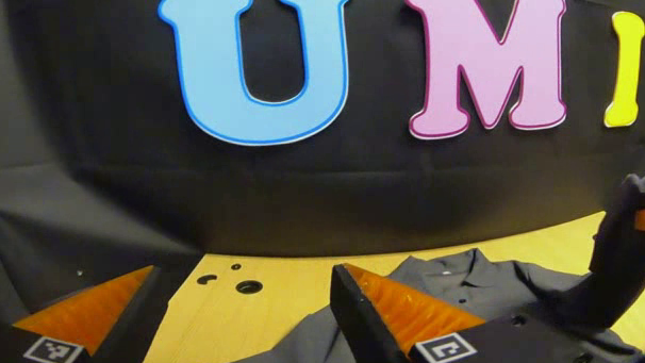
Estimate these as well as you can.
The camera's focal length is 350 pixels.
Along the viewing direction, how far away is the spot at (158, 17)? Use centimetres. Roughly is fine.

47 cm

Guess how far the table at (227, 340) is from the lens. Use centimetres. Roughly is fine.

49 cm

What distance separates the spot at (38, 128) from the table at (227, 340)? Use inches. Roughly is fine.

24 in

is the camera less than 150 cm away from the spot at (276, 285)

yes

